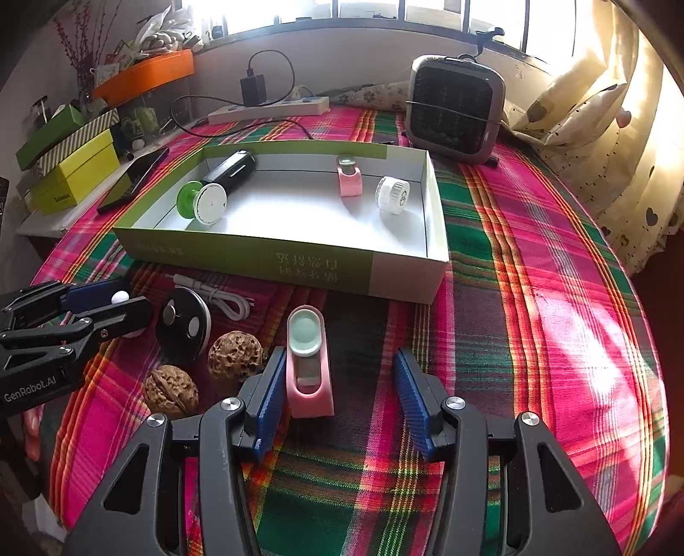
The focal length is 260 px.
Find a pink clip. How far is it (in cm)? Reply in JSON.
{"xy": [307, 371], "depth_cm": 10.3}
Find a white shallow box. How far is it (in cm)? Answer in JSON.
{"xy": [288, 226], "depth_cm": 19.0}
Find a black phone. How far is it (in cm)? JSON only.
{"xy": [139, 172], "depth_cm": 28.1}
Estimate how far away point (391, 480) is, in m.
0.087
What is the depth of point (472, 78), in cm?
19.1
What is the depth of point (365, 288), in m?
0.142
